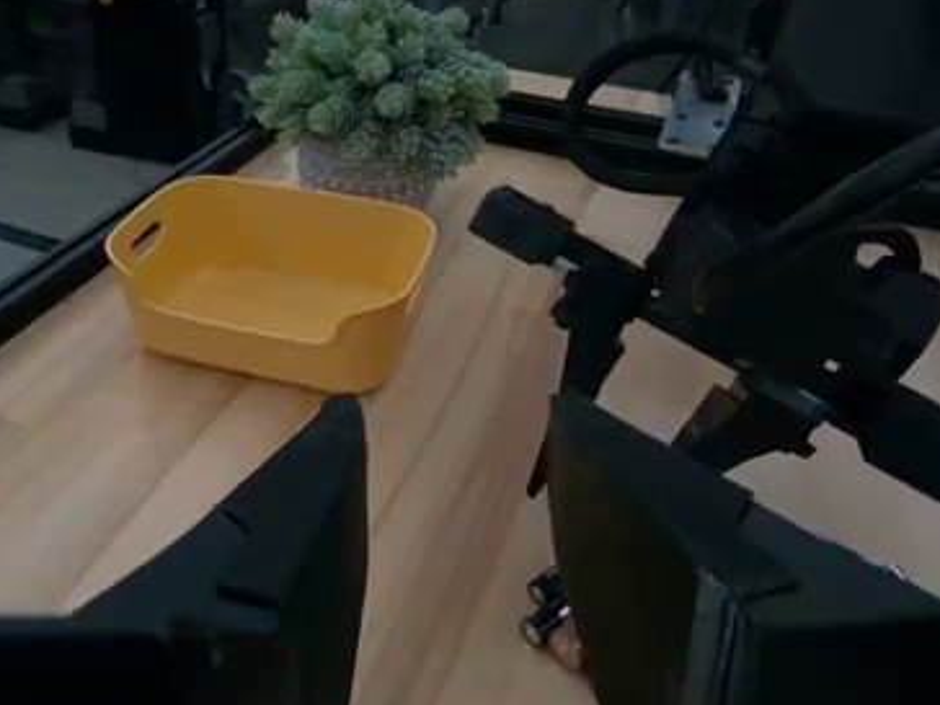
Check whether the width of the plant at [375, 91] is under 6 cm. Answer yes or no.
No.
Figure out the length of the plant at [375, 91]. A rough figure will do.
14 cm.
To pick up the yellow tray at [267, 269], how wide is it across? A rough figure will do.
16 cm.
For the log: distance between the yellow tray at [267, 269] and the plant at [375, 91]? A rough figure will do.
12 cm.
